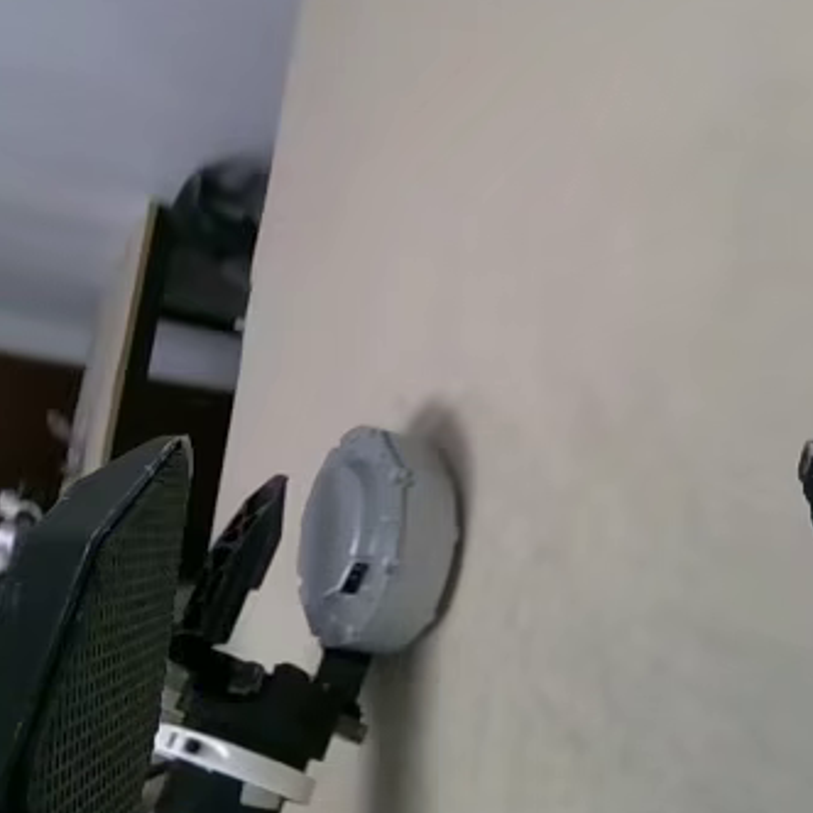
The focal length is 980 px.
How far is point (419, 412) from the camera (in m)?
0.44
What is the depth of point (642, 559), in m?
0.27
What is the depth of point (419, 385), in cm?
44.3
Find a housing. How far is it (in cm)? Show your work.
Position in the image: (378, 539)
Edge pixels: (363, 652), (395, 431)
Size in pixels = sqrt((395 - 363)^2 + (652 - 431)^2) = 223 px
Real size ≈ 8.5 cm
Distance from the camera = focal length * real size / size in pixels = 980 * 8.5 / 223 = 37.4 cm
